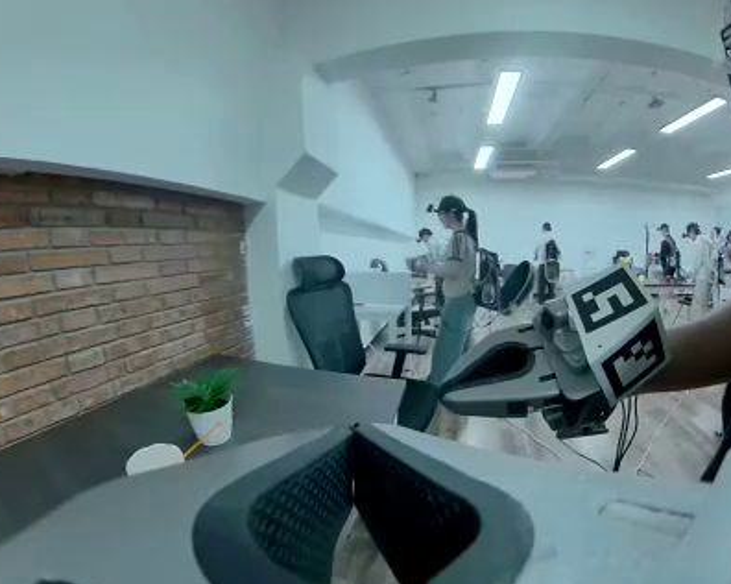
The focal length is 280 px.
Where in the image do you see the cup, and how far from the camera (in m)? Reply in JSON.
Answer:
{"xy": [157, 461], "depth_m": 0.377}

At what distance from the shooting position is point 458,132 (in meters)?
3.78

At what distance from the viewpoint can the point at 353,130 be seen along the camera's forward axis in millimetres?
2385

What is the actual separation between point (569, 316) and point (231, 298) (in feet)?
4.15

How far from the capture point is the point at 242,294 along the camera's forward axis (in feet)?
4.18

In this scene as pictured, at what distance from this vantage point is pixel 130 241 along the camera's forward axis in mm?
723

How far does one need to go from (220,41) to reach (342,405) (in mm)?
1417

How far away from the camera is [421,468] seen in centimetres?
7.1

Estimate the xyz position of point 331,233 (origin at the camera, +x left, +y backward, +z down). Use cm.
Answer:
(30.3, -242.8, -51.9)

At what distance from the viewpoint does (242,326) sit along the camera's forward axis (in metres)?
1.28

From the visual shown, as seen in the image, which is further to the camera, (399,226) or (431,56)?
(399,226)

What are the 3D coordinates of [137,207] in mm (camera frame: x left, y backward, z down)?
(749, -734, -273)

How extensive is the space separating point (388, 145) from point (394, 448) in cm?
413.6

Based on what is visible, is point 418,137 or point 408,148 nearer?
point 418,137

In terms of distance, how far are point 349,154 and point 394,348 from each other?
1735 mm

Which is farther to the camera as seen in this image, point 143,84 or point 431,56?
point 431,56

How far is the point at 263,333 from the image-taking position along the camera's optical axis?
1.32 metres

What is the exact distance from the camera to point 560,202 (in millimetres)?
4605
